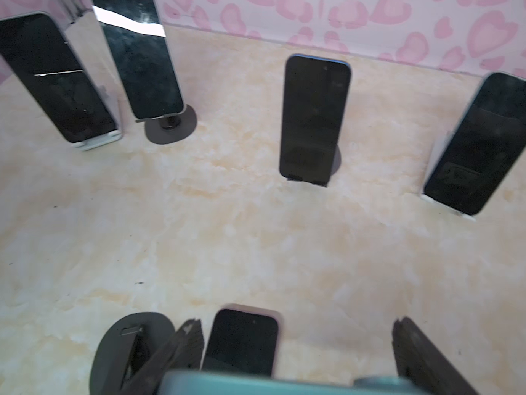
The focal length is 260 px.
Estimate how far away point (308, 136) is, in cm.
31.1
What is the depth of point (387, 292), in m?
0.294
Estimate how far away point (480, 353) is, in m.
0.266
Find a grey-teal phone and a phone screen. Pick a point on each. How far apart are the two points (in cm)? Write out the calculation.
Grey-teal phone: pixel (288, 394), depth: about 5.9 cm
Phone screen: pixel (130, 23), depth: about 31.6 cm
Gap across the image: about 30.8 cm
Depth gap = 31.6 - 5.9 = 25.7 cm
Total distance = sqrt(gap across the image^2 + depth gap^2) = sqrt(30.8^2 + 25.7^2) = 40.1 cm
